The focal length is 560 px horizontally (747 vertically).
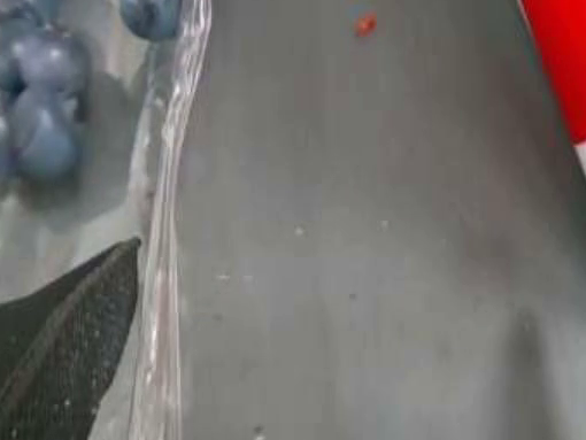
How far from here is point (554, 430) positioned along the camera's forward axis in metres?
0.133

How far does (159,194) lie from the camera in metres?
0.173

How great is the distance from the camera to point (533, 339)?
143 mm

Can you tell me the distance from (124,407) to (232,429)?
29 millimetres

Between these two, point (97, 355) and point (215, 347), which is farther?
point (215, 347)

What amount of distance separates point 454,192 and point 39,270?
4.87 inches

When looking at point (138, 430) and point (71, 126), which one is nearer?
point (138, 430)

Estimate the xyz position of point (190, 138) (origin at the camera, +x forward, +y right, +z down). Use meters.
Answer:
(0.182, -0.033, -0.020)

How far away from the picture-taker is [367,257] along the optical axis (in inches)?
6.22

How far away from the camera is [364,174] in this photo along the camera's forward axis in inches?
6.73

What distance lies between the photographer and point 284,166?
175 mm

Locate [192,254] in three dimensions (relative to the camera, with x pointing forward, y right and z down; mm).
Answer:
(163, -29, 8)

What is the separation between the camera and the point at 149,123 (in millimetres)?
186

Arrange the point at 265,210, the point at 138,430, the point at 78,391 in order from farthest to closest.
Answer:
the point at 265,210 → the point at 138,430 → the point at 78,391

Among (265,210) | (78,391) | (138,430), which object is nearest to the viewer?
(78,391)

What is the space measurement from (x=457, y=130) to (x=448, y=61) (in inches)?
0.93

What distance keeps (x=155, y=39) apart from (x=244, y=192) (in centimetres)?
5.5

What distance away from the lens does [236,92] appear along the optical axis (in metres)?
0.189

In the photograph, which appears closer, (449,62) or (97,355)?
(97,355)

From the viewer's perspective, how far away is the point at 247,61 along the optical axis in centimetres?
19.5

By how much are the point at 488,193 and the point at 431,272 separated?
2.8cm

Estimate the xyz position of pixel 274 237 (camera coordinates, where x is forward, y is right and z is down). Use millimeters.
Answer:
(164, -5, 4)

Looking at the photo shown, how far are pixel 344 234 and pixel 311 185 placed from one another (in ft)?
0.055
